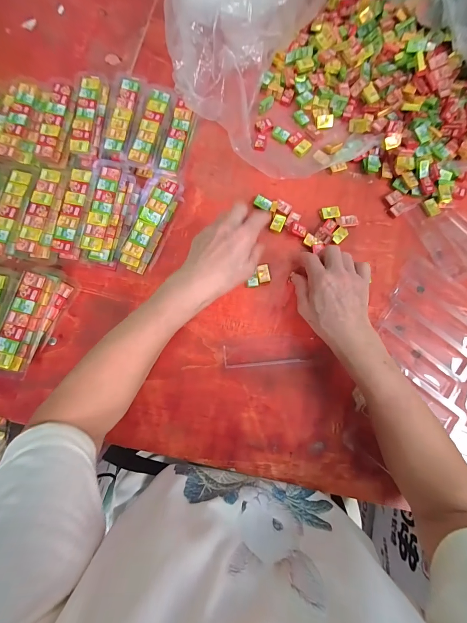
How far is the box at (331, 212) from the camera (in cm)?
42.5
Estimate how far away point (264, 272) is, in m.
0.406
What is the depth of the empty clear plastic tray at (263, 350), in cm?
39.4
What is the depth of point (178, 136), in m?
0.421
